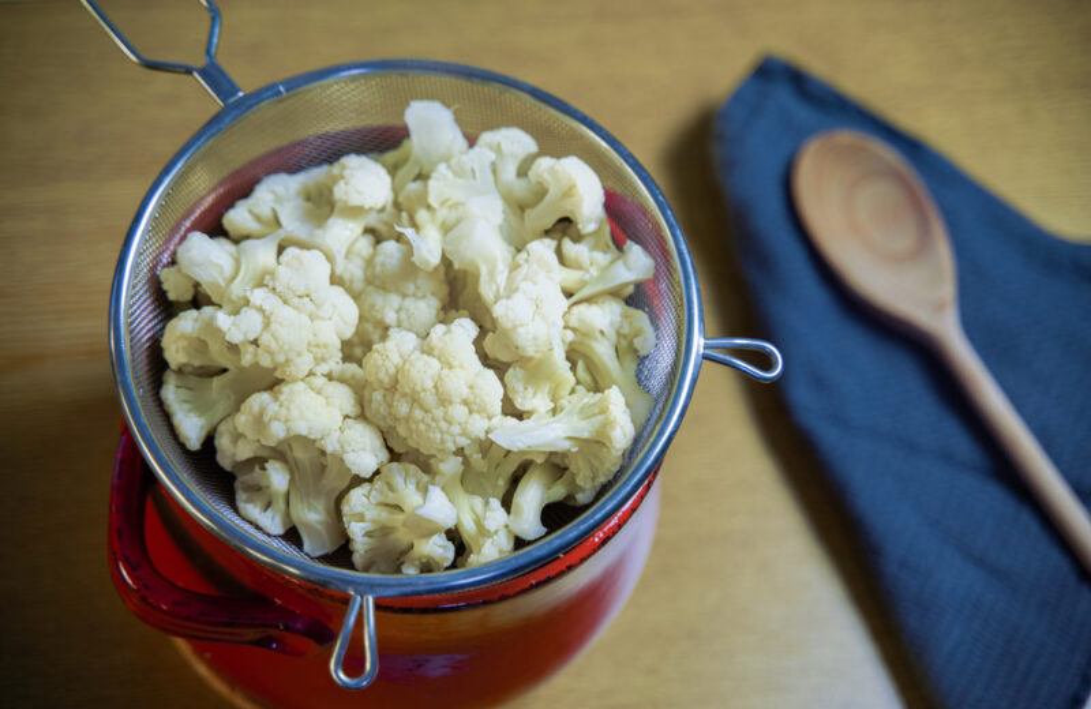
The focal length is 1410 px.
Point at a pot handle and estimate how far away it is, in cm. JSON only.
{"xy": [180, 600], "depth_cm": 50.1}
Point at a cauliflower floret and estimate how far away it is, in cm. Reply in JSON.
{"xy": [304, 451], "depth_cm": 51.8}
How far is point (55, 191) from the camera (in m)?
0.68
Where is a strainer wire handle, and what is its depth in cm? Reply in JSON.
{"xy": [347, 638], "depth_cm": 47.3}
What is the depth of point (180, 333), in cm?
52.1
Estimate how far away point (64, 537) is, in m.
0.61
